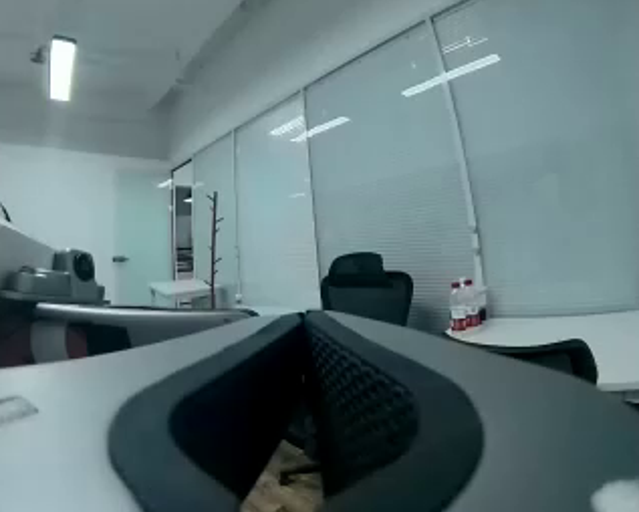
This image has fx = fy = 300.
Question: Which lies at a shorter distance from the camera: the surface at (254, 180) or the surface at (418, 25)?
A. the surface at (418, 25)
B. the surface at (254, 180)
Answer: A

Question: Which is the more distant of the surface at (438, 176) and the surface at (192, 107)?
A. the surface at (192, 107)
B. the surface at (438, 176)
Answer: A

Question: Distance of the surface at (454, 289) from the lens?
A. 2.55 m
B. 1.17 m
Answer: B

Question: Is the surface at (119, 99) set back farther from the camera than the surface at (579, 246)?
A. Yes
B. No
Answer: A

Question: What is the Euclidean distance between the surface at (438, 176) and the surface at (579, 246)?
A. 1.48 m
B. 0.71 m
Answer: B

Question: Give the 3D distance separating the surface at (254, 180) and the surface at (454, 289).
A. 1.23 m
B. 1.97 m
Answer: B

